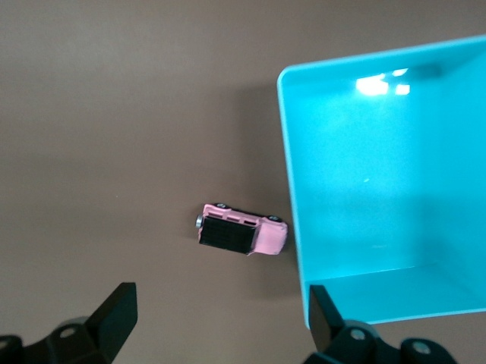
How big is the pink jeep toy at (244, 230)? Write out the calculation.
Physical span ~ 12.9 cm
Edges: (197, 220), (285, 240)
Span in the image = sqrt((285 - 197)**2 + (240 - 220)**2) = 90 px
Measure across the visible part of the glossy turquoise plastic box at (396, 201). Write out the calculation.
Physical span ~ 31.9 cm
Edges: (380, 52), (410, 317)
Span in the image = sqrt((410 - 380)**2 + (317 - 52)**2) = 267 px
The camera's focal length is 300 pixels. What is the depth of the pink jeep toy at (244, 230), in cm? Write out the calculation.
Distance from the camera = focal length * physical span / span in the image = 300 * 12.9 / 90 = 43.0 cm
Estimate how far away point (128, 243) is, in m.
0.46
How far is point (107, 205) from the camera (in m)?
0.44
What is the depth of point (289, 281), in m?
0.47
